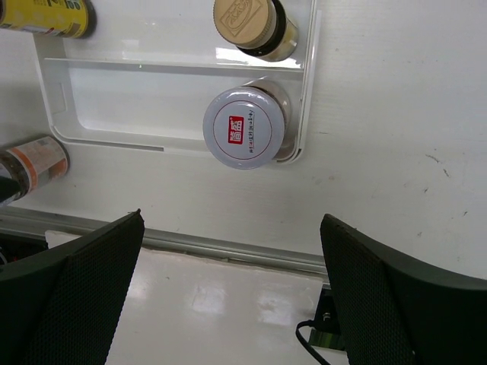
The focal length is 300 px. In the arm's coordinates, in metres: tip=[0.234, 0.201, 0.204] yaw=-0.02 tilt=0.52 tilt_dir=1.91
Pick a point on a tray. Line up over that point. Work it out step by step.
Tray: at (135, 85)
Spot straight below the gripper: (258, 164)
Gap right in the image ≈ -0.152 m
Gap up in the image ≈ 0.048 m
Image right, in the arm's axes = (cos(yaw), sin(yaw)) = (cos(-0.02), sin(-0.02)) = (1.000, -0.020)
Image up, in the arm's axes = (-sin(yaw), cos(yaw)) = (0.020, 1.000)
Move = gap right * image right + gap up * image up = -0.152 * (1.000, -0.020) + 0.048 * (0.020, 1.000) = (-0.151, 0.051) m
Target = tip + move = (0.234, 0.201) + (-0.151, 0.051) = (0.083, 0.252) m
Length of the move = sqrt((-0.151)^2 + 0.051^2) = 0.159 m
Lined up to begin with (within 0.02 m)? 0.159 >= 0.02, so no
